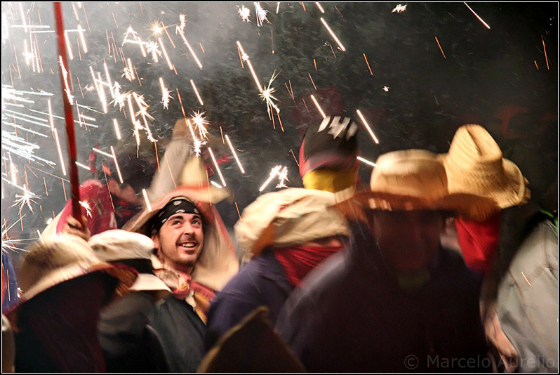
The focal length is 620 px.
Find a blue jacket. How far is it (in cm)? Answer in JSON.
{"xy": [248, 295], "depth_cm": 148.1}
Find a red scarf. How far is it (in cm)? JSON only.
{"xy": [302, 260], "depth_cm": 147.5}
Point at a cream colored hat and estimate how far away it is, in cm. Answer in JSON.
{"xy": [412, 189], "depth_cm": 146.9}
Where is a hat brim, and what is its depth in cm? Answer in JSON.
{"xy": [415, 203], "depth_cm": 147.3}
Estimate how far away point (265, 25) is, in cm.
153.1
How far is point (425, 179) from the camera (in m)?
1.474
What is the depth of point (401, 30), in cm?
152.5
